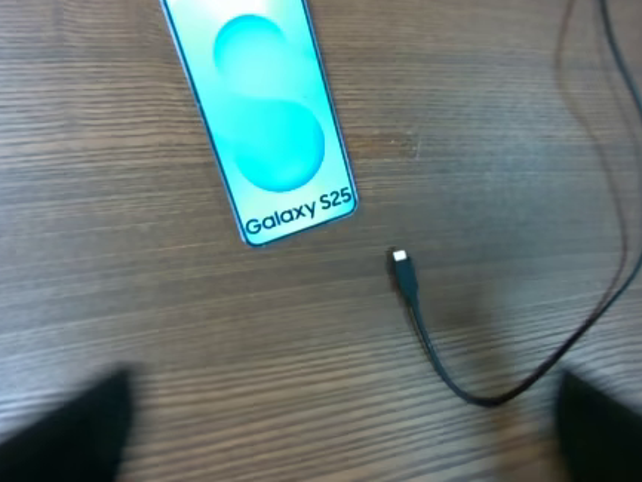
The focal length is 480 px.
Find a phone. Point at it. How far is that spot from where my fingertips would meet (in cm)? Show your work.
Where the fingertips would meet: pixel (344, 386), depth ~ 9.5 cm
Phone: pixel (235, 0), depth ~ 24.0 cm
Ahead = object depth - fingertip depth = 24.0 - 9.5 = 14.5 cm
Right of the fingertips ~ -5.6 cm
Down from the fingertips ~ -14.2 cm
Distance = sqrt(ahead**2 + right**2 + down**2) = sqrt(14.5**2 + (-5.6)**2 + (-14.2)**2) = 21.1 cm
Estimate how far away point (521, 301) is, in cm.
35.6
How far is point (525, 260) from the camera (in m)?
0.35
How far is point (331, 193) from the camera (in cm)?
27.9
